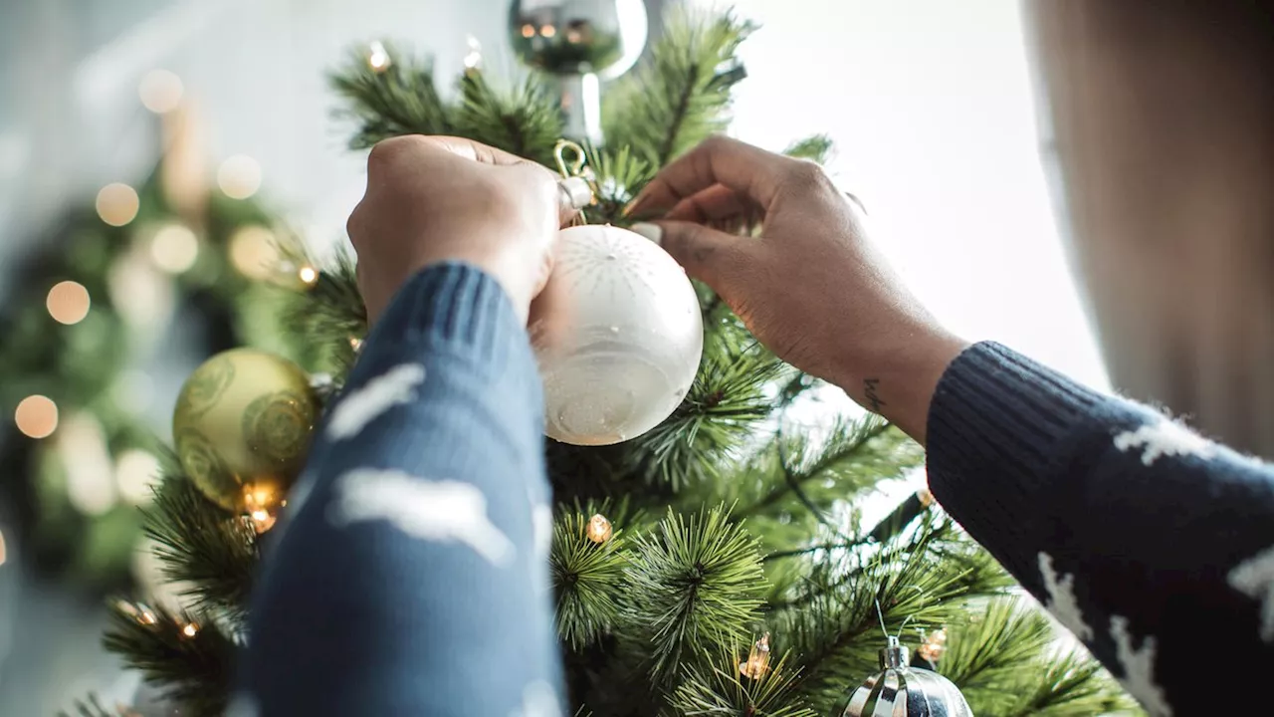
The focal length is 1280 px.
The frosted glass bauble at (614, 337) measures 8.3 cm across.
The breadth of the gold patterned bauble at (244, 425) is about 7.0 cm.
The 3D distance between the gold patterned bauble at (244, 425) and the silver bauble at (906, 690) comes to 34.0 cm.
